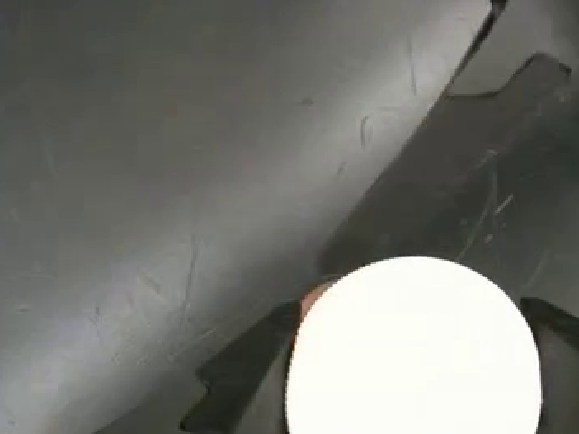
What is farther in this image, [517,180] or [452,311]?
[517,180]

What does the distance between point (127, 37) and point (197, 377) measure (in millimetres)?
225

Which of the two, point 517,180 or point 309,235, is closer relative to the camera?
point 309,235

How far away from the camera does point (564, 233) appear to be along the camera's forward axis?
0.291 m

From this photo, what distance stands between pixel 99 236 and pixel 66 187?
0.025 metres

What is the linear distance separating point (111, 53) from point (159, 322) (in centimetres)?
12.4

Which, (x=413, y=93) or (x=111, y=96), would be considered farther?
(x=413, y=93)

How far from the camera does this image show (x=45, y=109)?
0.814ft

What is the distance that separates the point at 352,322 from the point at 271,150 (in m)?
0.189

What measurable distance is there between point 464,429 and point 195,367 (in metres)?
0.168

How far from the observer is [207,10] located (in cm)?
27.8

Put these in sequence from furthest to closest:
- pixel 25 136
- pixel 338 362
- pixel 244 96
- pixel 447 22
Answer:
1. pixel 447 22
2. pixel 244 96
3. pixel 25 136
4. pixel 338 362

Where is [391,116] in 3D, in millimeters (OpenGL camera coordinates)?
(55, 54, -286)

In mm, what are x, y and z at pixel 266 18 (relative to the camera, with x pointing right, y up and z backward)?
(-11, 102, -284)

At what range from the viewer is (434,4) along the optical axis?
311 mm

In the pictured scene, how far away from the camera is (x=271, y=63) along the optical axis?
278 millimetres

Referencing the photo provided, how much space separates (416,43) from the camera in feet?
0.988

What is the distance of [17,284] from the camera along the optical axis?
0.227 m

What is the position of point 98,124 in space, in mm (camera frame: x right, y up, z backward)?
(-82, 40, -251)

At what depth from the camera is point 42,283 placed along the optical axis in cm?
22.9

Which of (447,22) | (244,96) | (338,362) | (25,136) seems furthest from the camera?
(447,22)

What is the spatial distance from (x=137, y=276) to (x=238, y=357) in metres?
0.166

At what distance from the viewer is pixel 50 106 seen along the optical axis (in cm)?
24.9
